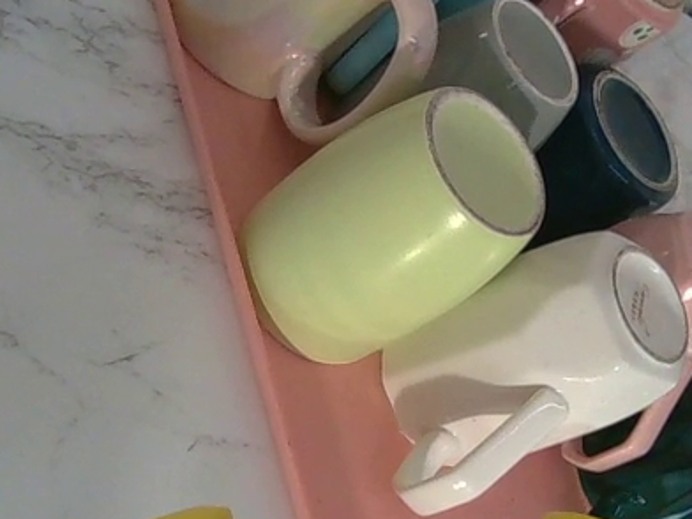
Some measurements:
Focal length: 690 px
### If the photo were rotated 180 degrees, would the green mug @ [413, 209] be to the left or right of the white mug @ [571, 341]?
Right.

### From the camera's view, to catch the green mug @ [413, 209] before it topples sideways into the white mug @ [571, 341], put the support on its left or right side?
Right.

